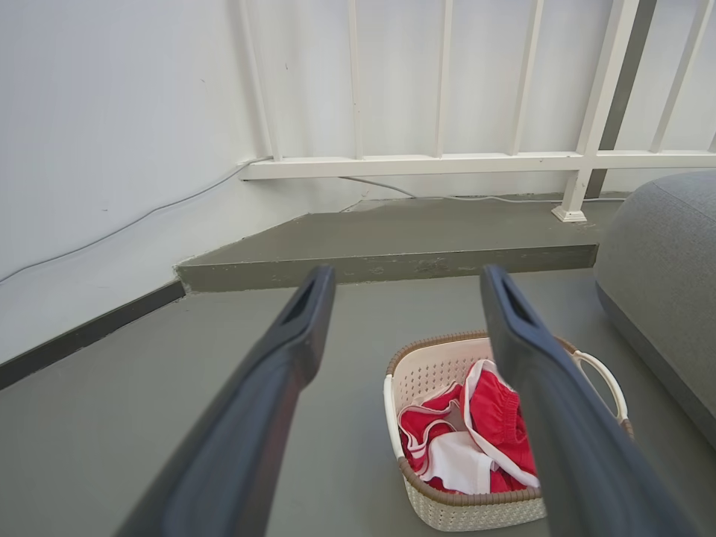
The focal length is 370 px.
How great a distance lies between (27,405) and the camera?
0.671 m

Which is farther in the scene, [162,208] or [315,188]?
[315,188]

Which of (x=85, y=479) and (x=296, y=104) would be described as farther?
(x=296, y=104)

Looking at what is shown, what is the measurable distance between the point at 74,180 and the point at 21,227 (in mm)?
111

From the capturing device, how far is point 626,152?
887 mm

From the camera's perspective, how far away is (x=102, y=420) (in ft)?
2.093

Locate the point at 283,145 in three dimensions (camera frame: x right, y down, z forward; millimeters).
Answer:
(-186, -313, 928)

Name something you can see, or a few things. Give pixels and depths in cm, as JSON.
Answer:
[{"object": "basket", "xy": [475, 510], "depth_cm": 39.0}]

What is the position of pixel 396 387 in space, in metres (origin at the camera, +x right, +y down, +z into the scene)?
(0.056, 0.172, 0.528)

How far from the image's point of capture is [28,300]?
0.686m

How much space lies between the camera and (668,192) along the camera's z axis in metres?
0.530

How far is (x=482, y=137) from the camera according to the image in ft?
3.521

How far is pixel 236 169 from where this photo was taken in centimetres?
86.5

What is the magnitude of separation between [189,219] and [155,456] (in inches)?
18.77

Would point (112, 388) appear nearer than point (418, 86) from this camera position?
Yes

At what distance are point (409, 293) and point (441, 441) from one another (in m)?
0.394

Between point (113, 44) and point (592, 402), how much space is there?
82.1 centimetres

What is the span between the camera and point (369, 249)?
0.890m
